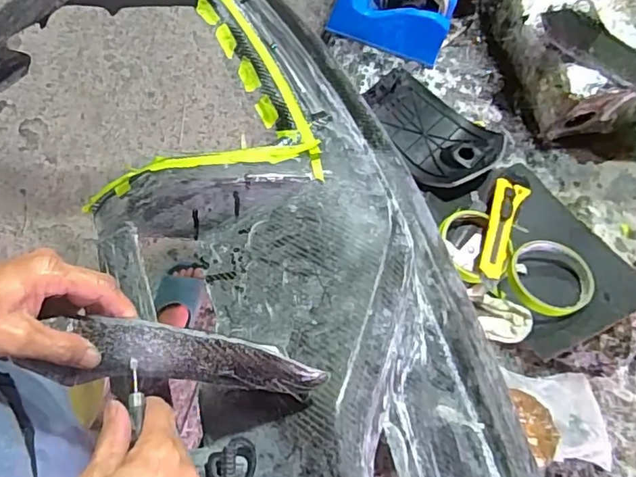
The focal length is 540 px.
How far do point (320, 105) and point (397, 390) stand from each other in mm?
298

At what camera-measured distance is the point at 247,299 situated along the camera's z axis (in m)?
0.521

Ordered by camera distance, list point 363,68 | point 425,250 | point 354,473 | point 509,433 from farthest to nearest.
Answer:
1. point 363,68
2. point 425,250
3. point 509,433
4. point 354,473

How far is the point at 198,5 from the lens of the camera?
63.3 centimetres

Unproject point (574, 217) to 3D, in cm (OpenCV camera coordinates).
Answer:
(30.7, -2.8, 70.6)

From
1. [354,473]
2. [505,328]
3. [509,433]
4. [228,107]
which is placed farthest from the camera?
[228,107]

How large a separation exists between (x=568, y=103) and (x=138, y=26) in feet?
4.419

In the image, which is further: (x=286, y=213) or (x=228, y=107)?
(x=228, y=107)

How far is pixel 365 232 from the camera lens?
1.670 ft

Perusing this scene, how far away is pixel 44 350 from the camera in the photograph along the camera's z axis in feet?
1.094

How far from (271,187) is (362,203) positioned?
8.8cm

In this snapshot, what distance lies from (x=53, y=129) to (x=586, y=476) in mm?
1444

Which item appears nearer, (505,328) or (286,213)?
(286,213)

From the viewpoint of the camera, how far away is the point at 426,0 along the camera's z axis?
69.8 centimetres

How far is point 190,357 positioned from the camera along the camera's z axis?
1.231 ft

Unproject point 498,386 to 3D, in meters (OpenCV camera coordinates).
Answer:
(0.152, 0.125, 0.504)

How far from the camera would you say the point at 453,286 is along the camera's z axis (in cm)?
52.7

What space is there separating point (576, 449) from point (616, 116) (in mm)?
407

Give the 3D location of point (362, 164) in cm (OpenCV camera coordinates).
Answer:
(4.2, -7.5, 54.4)

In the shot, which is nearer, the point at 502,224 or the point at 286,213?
the point at 286,213

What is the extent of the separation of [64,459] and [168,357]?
0.536 feet

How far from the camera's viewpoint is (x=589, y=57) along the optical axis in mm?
663

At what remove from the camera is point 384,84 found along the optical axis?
0.705m
